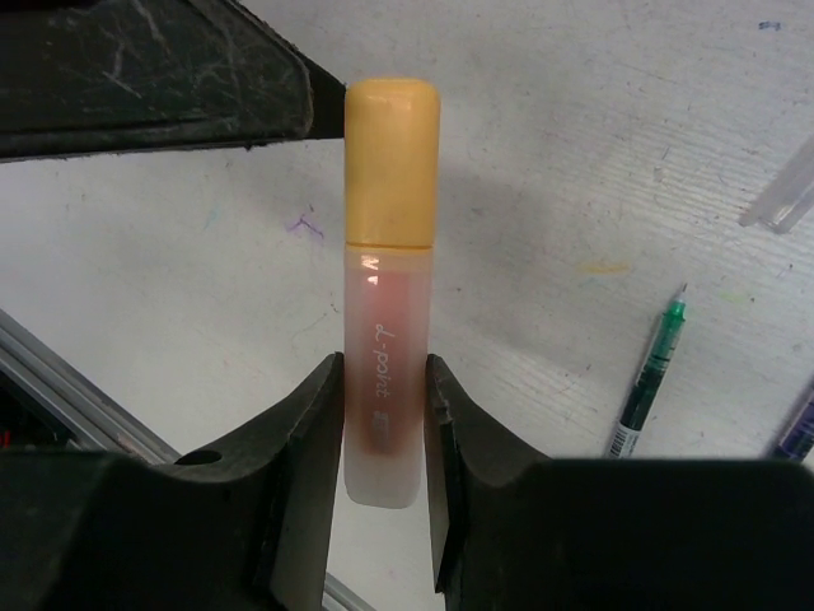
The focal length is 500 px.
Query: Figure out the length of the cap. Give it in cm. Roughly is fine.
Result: 4cm.
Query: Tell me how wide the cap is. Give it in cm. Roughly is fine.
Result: 2cm.
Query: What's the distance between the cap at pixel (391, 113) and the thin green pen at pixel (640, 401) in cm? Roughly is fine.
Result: 16cm.
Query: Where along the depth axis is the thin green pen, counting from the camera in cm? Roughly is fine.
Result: 21cm.
